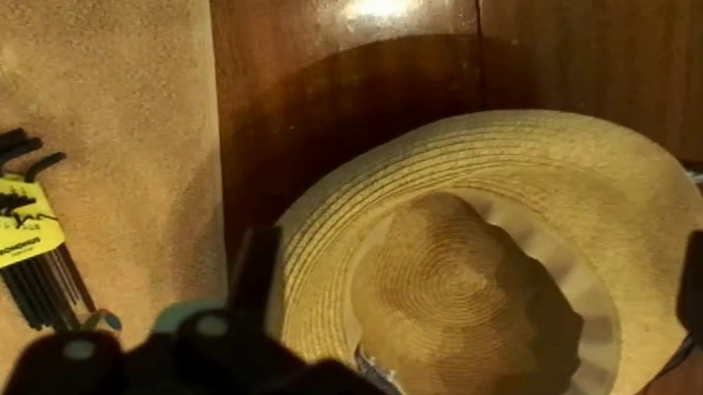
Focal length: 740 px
- Which lies at a shorter distance from the camera: the yellow holder at (6, 216) or the upturned straw hat at (467, 282)?
- The yellow holder sits closer.
- How far does pixel (406, 168) lie from the point of view of this shot?
- The depth is 42.1 centimetres.
- how far is it pixel (406, 168) to pixel (685, 18)
- Around 27.7 centimetres, point to point.
- How far away from the viewer does pixel (696, 79) sit?
- Depth: 57.7 centimetres.
- From where the camera is, is pixel (340, 318) the more distant one compared to pixel (433, 334)? Answer yes or no.
- no
- I want to know how far pixel (685, 18) is from the camera.
- It's about 55.0 centimetres away.
- Can you estimate how far the yellow holder at (6, 216) is from the upturned straw hat at (467, 282)?
- About 33.1 centimetres, straight-line.
